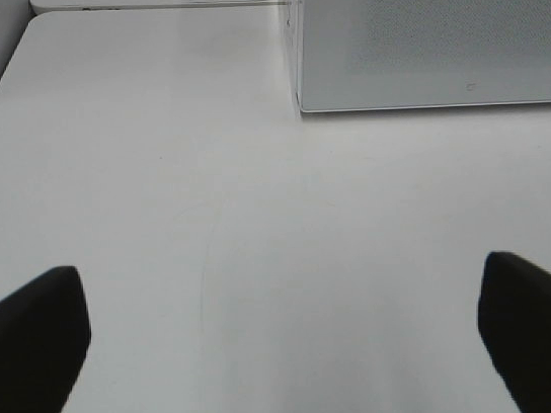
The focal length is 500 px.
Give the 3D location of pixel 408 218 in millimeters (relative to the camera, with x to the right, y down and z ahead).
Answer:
(121, 10, 451)

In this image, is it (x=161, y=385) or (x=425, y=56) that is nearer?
(x=161, y=385)

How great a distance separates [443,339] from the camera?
1.247 feet

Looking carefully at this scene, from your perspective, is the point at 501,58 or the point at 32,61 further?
the point at 32,61

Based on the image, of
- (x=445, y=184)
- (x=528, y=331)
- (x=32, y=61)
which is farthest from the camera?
(x=32, y=61)

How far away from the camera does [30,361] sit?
0.098m

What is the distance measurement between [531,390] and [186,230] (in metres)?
0.371

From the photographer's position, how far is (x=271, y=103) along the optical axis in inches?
21.87

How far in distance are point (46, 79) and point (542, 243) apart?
552 mm

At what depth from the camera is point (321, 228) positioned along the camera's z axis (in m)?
0.447

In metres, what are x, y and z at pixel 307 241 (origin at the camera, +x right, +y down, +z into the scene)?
(0.028, 0.031, 0.439)

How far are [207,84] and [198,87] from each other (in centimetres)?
1.1

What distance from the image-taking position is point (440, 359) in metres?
0.371

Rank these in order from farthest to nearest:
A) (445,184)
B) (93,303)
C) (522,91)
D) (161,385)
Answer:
(522,91)
(445,184)
(93,303)
(161,385)

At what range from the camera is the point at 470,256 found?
1.392 ft

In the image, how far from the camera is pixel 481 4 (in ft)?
1.436

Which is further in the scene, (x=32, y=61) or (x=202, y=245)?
(x=32, y=61)

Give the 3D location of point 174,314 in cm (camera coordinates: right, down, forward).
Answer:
(-7.9, 8.5, 39.9)

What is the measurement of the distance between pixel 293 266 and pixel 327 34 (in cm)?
20.9

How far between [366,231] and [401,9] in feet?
0.647

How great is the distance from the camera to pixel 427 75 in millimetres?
494

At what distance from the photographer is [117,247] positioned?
0.440m

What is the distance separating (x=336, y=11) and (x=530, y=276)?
1.232ft
